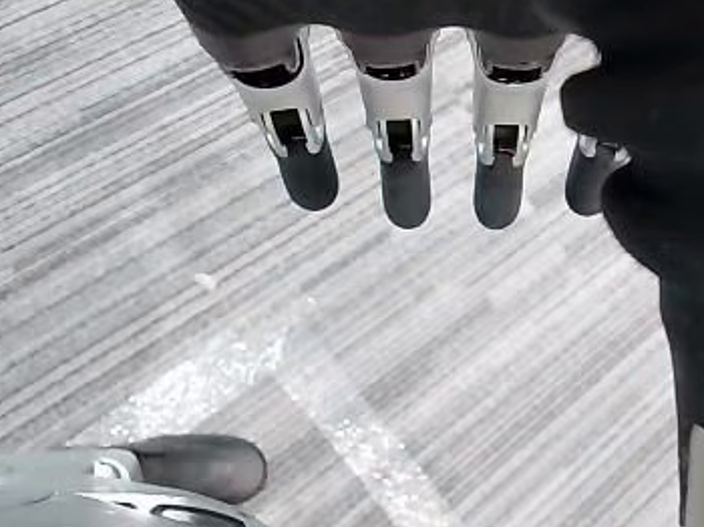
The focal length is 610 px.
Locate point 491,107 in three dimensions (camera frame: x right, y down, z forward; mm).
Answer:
(36, -39, 160)

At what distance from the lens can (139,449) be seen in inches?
20.57

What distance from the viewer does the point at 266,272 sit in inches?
23.34

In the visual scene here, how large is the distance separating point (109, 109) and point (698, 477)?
2.037 ft

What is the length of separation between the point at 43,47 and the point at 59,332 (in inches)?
9.81

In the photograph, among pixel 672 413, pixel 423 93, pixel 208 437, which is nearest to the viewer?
pixel 423 93

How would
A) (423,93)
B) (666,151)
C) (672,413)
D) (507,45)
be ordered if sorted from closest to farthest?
1. (666,151)
2. (507,45)
3. (423,93)
4. (672,413)

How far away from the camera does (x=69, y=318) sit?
56.2 cm

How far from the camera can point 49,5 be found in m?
0.64

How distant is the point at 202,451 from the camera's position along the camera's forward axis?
52.4cm

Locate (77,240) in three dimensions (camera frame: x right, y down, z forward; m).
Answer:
(-0.226, -0.014, 0.580)

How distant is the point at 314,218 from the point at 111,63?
21.5 cm

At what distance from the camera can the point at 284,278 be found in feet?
1.95

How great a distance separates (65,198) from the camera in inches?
23.19

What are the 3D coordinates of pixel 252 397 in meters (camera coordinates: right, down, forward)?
(-0.088, 0.121, 0.562)

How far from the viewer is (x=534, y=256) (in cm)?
63.8

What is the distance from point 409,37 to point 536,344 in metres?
0.53

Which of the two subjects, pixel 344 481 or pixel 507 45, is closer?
pixel 507 45

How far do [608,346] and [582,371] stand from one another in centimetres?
4.4

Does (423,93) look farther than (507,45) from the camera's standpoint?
Yes

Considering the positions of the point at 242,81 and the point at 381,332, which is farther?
the point at 381,332

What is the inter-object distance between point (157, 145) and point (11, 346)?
0.687 feet

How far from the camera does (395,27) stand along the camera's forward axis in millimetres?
99
